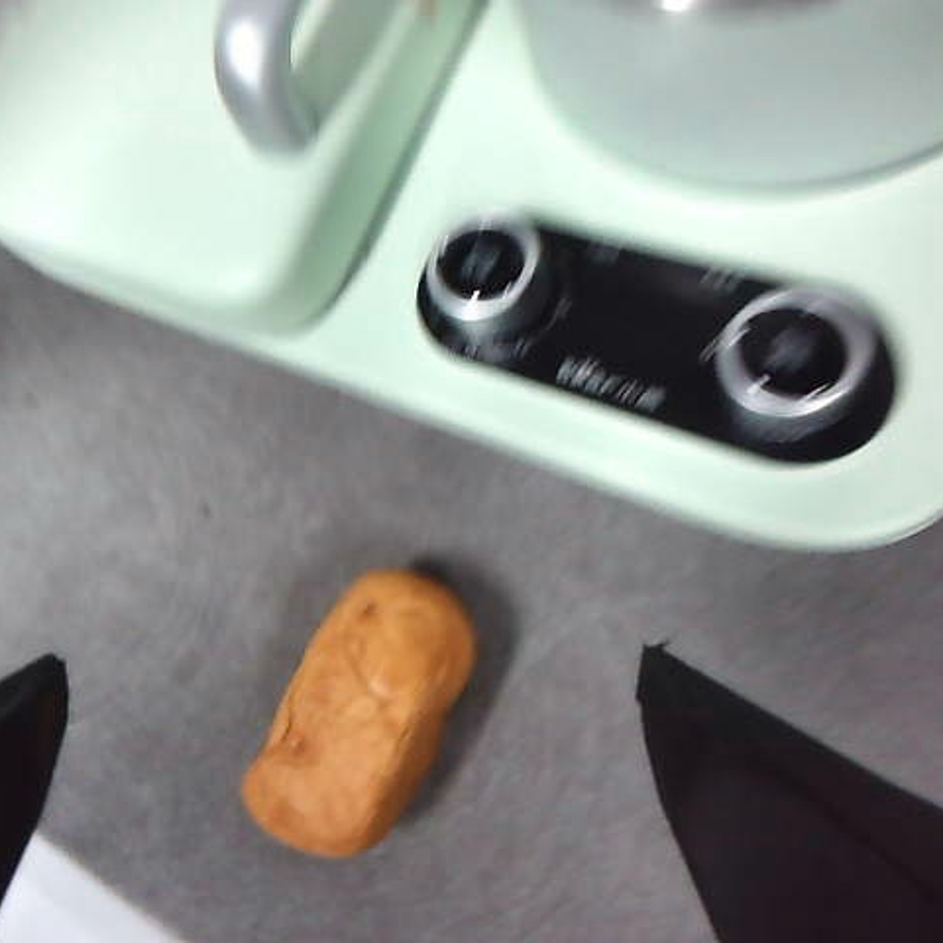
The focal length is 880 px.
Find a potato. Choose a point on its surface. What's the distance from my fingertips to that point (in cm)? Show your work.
Where the fingertips would meet: at (358, 681), depth ≈ 12.3 cm
Potato: at (364, 710), depth ≈ 26.4 cm
Forward = object depth − fingertip depth = 26.4 − 12.3 = 14.1 cm
Right of the fingertips ≈ 0.3 cm
Down from the fingertips ≈ 4.2 cm
Straight-line distance = √(forward² + right² + down²) = √(14.1² + 0.3² + 4.2²) = 14.7 cm
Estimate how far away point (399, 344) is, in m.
0.279
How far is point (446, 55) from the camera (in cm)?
29.1
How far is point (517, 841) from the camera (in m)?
0.283
